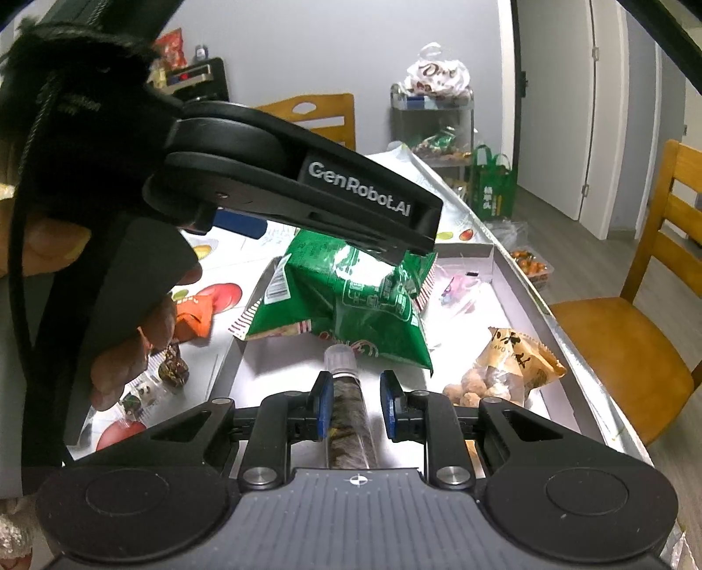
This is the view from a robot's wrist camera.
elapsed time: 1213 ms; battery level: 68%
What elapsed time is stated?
1213 ms
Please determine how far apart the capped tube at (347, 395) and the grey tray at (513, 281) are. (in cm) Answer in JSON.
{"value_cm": 16.0}
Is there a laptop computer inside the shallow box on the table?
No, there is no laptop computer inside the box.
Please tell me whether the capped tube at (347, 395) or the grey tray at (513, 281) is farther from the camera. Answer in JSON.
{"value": "grey tray"}
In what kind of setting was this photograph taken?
An indoor room with a table
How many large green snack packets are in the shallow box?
There is one large green snack packet in the box.
